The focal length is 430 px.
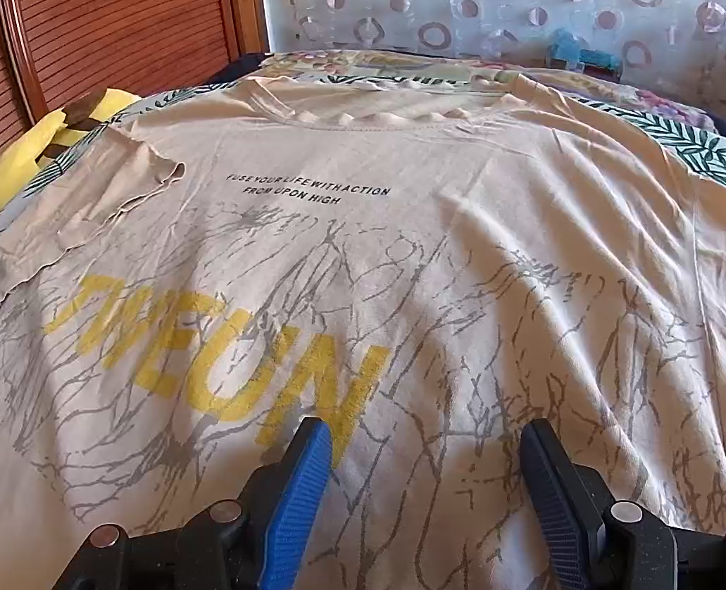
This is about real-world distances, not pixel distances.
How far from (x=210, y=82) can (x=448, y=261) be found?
1131 mm

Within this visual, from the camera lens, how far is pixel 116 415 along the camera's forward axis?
0.541ft

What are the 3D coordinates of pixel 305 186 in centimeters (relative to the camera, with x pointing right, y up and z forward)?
(-3.6, 6.5, 26.0)

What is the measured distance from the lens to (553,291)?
173 millimetres

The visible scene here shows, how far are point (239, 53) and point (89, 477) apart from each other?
1.298 metres

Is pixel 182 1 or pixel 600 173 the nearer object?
pixel 600 173

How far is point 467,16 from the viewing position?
5.156ft

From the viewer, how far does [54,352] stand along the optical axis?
189 mm

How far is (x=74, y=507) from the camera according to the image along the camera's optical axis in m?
0.132

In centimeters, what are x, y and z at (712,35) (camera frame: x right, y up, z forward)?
(137.1, 112.5, 112.7)

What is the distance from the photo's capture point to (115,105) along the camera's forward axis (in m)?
0.562

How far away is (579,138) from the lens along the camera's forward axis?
0.253 metres

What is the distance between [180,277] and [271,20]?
2200 mm

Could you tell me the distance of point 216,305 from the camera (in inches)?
7.76

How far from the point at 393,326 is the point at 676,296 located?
0.128m

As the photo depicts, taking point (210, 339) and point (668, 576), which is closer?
point (668, 576)

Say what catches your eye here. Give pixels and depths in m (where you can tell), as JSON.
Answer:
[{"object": "beige T-shirt", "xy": [500, 233], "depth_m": 0.207}, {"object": "blue toy", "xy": [577, 50], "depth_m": 1.424}, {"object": "yellow plush toy", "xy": [41, 148]}]

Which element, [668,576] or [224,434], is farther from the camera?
[224,434]
